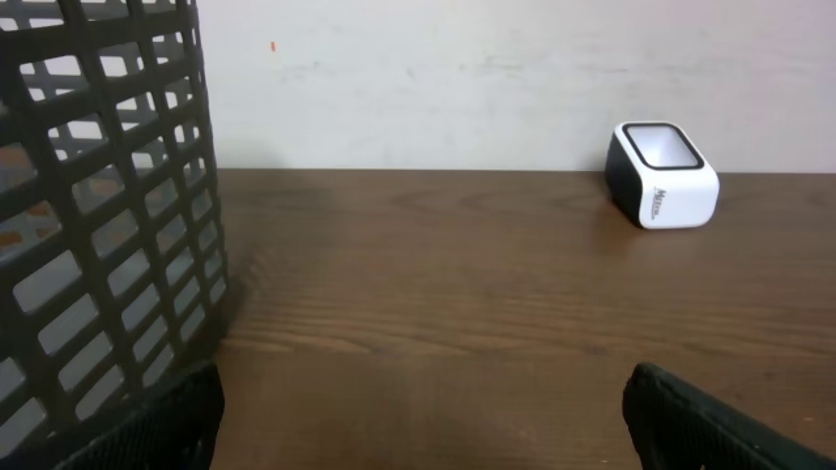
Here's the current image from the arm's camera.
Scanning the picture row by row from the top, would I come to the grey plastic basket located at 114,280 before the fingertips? Yes.
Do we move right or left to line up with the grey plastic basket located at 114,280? I'm going with left.
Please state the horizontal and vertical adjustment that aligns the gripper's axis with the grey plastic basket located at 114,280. Move 0.148 m to the left and 0.036 m down.
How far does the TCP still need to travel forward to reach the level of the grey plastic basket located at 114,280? 0.101 m more.
